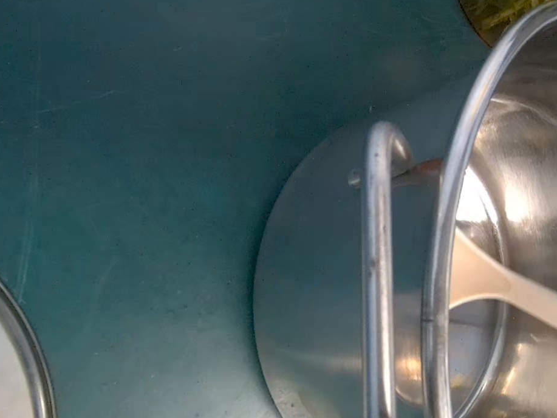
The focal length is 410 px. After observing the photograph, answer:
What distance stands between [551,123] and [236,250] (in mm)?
221

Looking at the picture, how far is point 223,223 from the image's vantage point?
25.5 cm

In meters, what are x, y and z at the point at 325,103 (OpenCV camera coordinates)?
(0.034, -0.068, 0.282)

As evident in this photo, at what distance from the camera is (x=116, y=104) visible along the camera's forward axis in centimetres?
23.8

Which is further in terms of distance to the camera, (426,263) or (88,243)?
(88,243)

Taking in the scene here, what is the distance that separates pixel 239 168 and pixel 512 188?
204mm

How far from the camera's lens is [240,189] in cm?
25.9

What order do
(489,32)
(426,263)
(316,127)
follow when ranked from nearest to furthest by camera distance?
(426,263) < (316,127) < (489,32)

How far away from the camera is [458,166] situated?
11.1 cm

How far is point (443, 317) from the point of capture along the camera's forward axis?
0.100 meters

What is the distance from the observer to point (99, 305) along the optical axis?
233 millimetres

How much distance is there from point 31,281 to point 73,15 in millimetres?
122

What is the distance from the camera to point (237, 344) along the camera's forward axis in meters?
0.256

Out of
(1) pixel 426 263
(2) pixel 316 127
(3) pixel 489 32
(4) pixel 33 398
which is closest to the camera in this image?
(1) pixel 426 263

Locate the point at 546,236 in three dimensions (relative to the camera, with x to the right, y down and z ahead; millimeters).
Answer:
(210, 21, 282)

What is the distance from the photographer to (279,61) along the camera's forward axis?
0.271 m

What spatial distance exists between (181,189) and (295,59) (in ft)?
0.352

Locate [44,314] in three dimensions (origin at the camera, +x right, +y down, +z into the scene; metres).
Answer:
(-0.102, 0.045, 0.225)

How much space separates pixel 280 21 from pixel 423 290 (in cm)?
22.0

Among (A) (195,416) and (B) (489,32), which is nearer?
(A) (195,416)

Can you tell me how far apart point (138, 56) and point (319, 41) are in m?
0.112

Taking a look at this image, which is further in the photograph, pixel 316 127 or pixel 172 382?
pixel 316 127

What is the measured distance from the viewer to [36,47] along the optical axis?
8.98 inches
